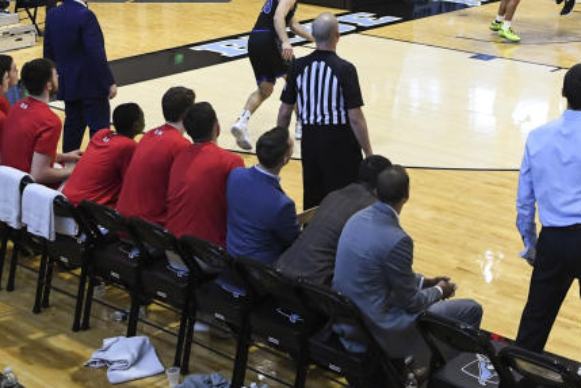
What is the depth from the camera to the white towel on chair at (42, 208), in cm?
634.4
